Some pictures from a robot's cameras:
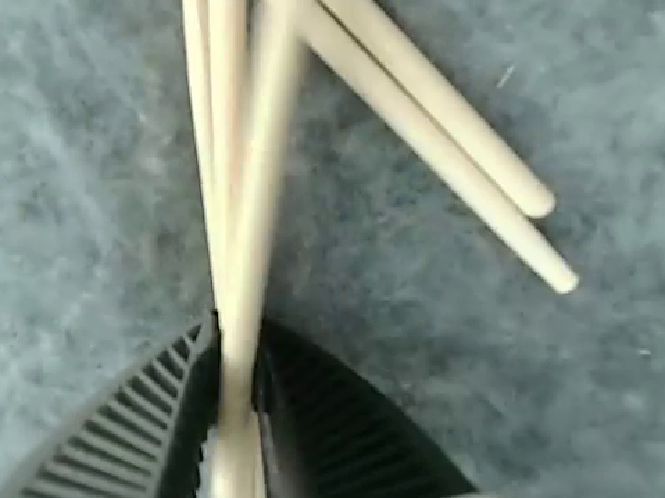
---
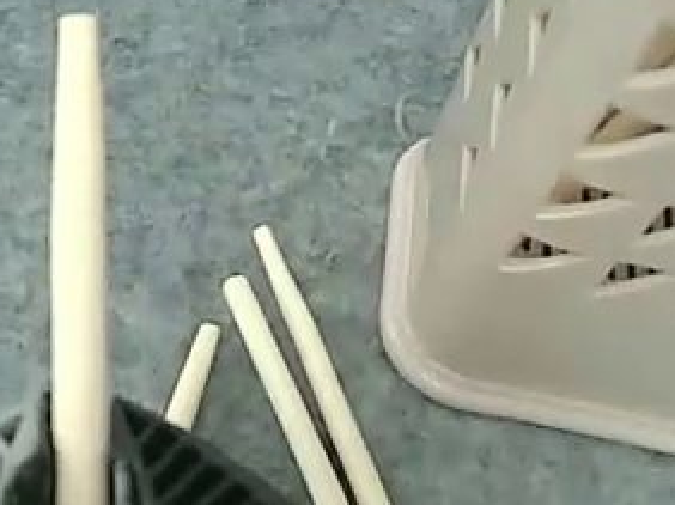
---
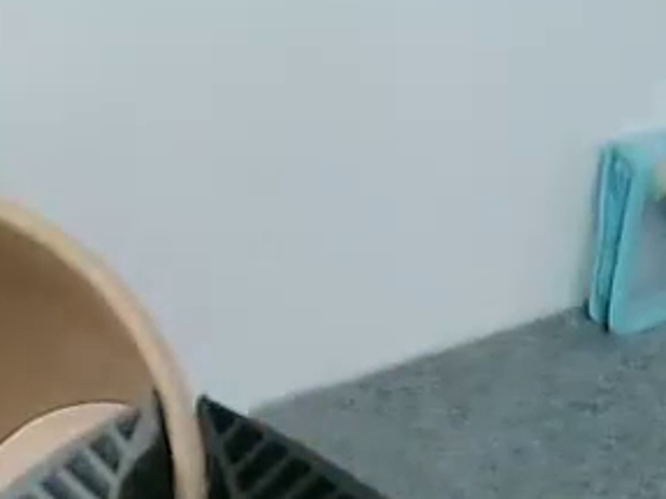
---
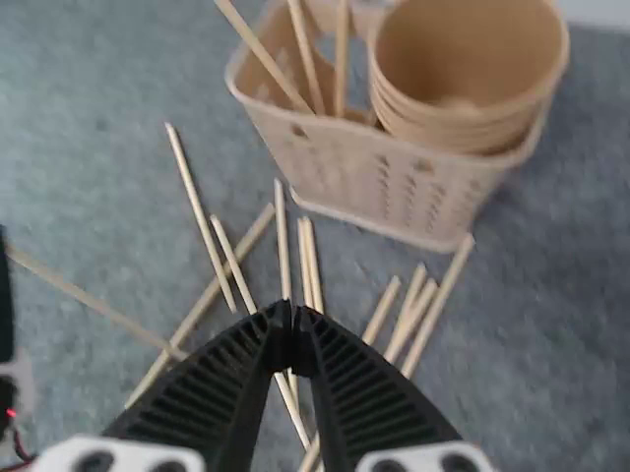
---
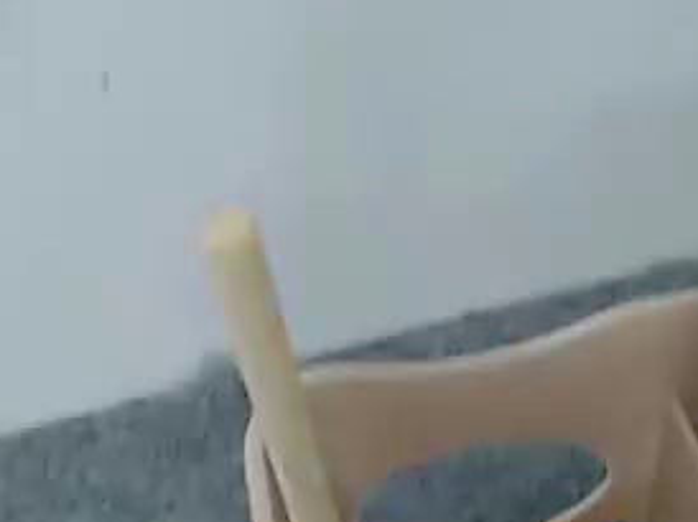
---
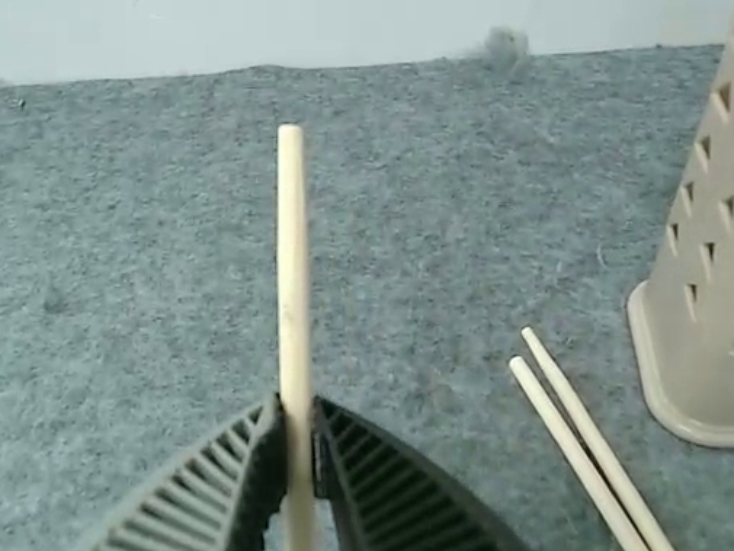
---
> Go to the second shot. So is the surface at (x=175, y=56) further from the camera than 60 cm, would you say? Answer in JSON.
{"result": false}
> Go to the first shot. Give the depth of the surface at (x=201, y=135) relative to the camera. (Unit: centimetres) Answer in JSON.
{"result_cm": 11}
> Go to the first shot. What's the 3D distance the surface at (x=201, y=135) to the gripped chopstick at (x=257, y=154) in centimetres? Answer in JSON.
{"result_cm": 1}
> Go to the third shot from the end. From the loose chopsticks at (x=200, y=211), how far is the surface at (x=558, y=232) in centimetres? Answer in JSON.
{"result_cm": 28}
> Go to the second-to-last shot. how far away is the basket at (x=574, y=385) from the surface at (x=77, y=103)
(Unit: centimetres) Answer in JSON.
{"result_cm": 19}
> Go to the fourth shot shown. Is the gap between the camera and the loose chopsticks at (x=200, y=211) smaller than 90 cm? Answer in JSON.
{"result": true}
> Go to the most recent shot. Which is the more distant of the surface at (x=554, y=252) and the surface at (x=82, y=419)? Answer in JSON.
{"result": "surface at (x=554, y=252)"}
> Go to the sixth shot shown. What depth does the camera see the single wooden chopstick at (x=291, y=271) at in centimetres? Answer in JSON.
{"result_cm": 11}
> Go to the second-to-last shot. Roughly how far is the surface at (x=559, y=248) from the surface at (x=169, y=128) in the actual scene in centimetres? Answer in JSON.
{"result_cm": 15}
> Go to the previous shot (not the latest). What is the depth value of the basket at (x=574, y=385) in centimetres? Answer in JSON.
{"result_cm": 22}
